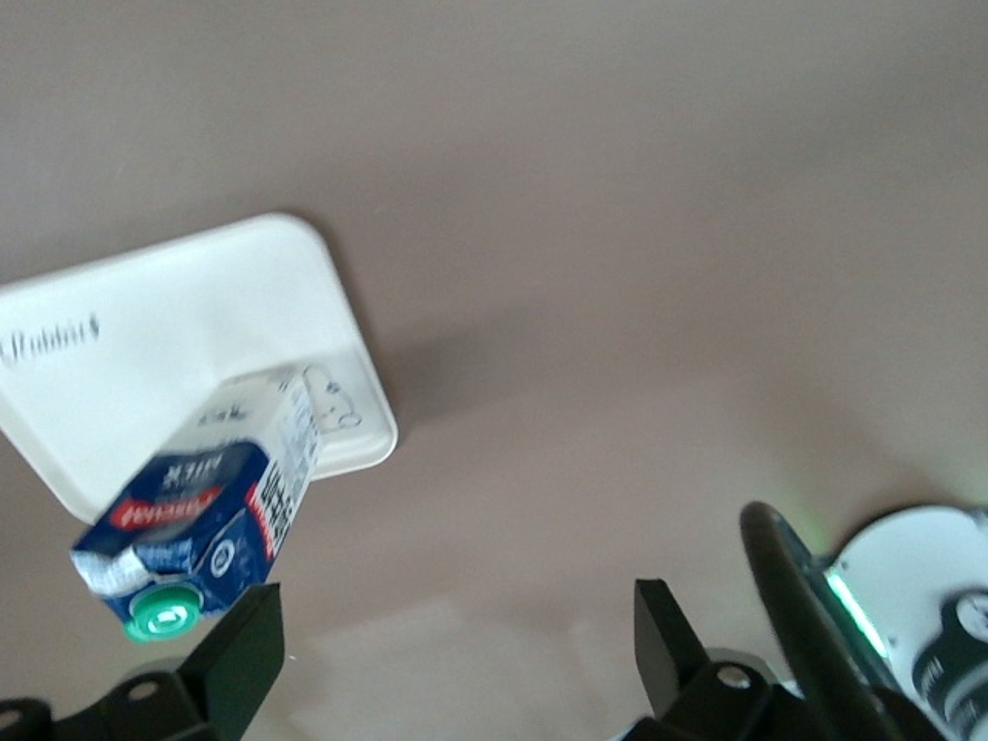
To back the gripper away from the tray at (170,340) along the image's horizontal axis, should it move left or right?
Answer: right
In this wrist camera shot, should the milk be moved to the right or to the left to line up with the gripper?
Answer: right
Suppose the tray at (170,340) doesn't move. Would the milk have to travel farther from the camera or closer to the camera to reach it?
Answer: farther
What vertical direction in the picture is the milk from the tray at (170,340), up or down?
Answer: down
